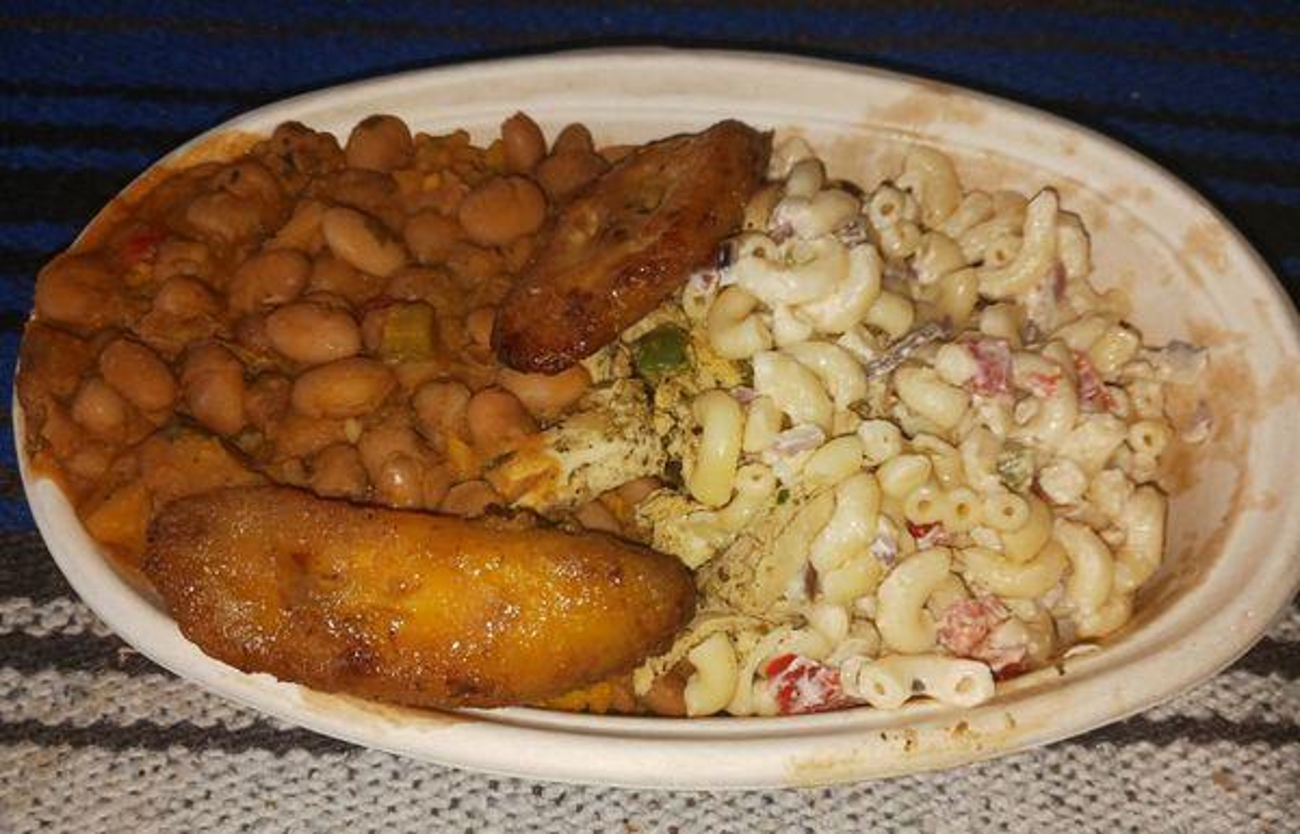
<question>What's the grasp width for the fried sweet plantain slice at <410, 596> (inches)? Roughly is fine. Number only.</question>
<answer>1</answer>
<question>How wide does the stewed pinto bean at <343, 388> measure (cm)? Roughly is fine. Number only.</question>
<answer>1</answer>
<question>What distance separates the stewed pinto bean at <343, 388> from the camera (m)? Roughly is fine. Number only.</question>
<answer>0.32</answer>
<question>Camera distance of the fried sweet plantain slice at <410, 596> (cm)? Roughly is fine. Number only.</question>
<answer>29</answer>
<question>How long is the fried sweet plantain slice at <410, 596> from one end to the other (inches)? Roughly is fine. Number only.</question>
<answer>3</answer>
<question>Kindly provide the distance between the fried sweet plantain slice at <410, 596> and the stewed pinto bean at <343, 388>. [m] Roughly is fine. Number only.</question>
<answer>0.05</answer>
